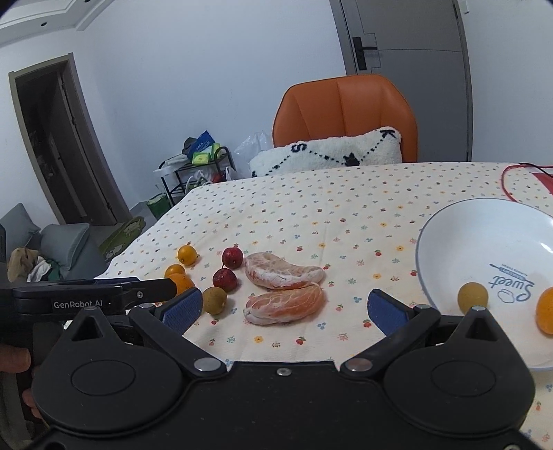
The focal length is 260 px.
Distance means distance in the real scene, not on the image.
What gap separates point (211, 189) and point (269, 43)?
1497 mm

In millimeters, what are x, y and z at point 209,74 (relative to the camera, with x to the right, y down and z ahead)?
(-565, -1176, 1659)

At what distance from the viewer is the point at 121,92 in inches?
73.55

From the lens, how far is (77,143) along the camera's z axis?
2.00 m

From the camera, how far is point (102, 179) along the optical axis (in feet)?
7.40

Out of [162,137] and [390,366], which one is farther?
[162,137]

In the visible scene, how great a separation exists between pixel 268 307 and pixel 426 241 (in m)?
0.15

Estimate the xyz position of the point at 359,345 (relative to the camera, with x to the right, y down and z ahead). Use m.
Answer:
(0.058, 0.089, 0.178)

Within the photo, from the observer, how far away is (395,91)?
70.0 cm

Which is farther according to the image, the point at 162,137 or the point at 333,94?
the point at 162,137

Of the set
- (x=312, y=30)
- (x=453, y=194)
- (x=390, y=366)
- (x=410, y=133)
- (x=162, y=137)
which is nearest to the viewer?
(x=390, y=366)

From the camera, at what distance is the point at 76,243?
45.39 inches

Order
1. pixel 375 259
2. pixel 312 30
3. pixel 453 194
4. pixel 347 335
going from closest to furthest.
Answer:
pixel 347 335 < pixel 375 259 < pixel 453 194 < pixel 312 30

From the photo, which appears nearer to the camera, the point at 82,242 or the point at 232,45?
the point at 82,242

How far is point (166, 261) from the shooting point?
33.5 centimetres

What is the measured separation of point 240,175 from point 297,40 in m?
1.14

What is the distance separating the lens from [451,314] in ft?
0.53

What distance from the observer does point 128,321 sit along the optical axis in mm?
76

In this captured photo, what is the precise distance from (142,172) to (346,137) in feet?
7.68

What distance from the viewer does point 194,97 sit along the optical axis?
1798 mm

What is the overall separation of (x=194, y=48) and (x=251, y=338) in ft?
6.91

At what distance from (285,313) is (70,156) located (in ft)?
10.85

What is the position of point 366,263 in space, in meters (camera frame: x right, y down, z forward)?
(0.083, 0.035, 0.249)
